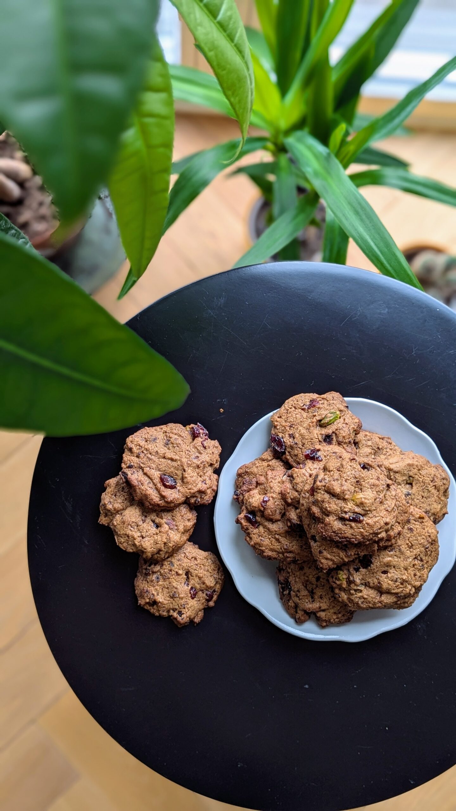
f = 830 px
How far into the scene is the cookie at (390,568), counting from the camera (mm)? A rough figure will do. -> The camera is 519 mm from the cookie at (390,568).
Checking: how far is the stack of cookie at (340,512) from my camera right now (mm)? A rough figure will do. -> Around 500 mm.
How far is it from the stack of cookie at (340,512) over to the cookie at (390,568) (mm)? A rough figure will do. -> It's about 54 mm.
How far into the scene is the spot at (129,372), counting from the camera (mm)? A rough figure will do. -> Depth: 334 mm.
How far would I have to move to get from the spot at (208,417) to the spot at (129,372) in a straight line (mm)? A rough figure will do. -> roughly 252 mm
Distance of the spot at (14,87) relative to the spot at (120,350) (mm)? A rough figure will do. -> roughly 107 mm
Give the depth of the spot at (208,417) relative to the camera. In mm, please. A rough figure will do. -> Looks like 585 mm.
